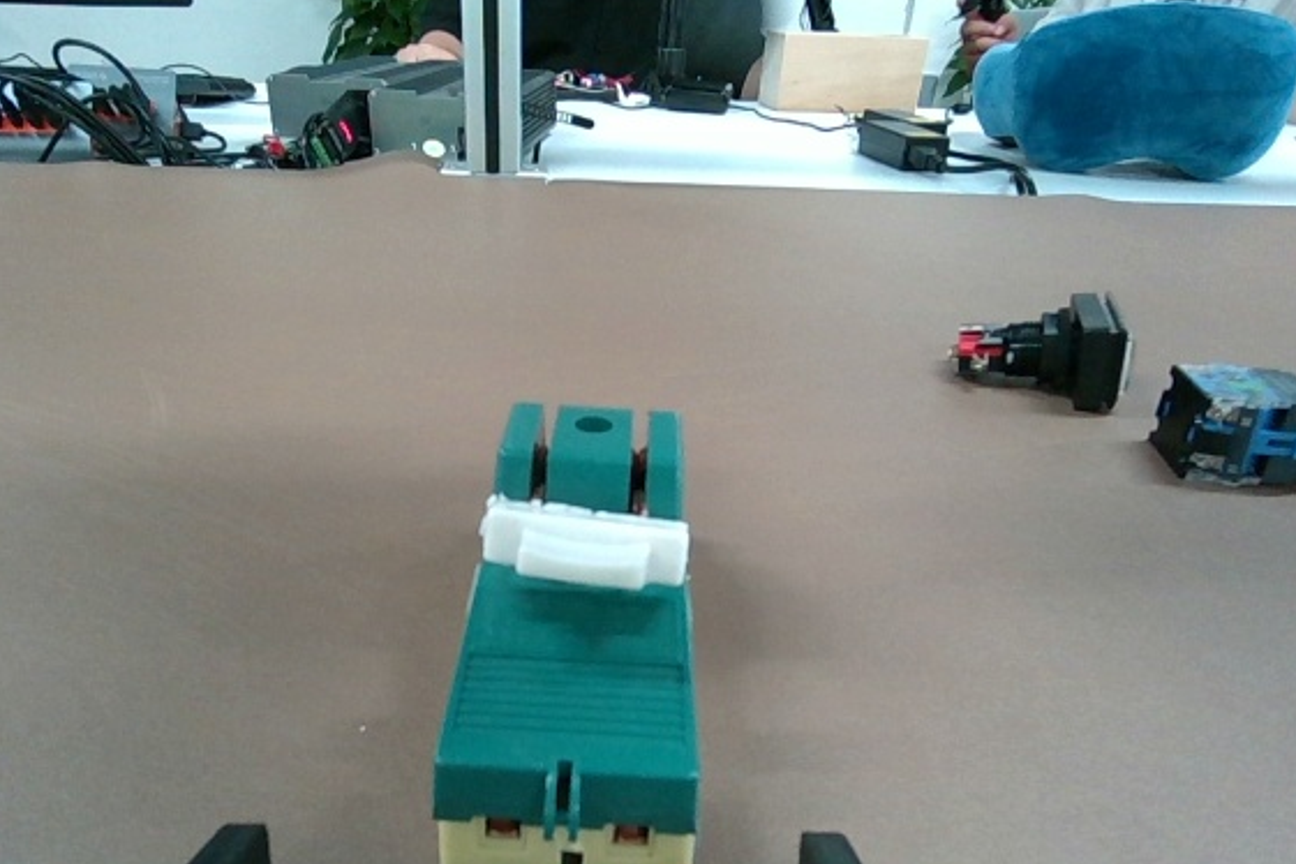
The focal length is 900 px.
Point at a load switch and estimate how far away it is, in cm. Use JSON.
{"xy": [576, 673], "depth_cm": 16.1}
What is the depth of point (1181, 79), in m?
0.788
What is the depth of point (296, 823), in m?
0.166
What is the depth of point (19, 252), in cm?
47.4
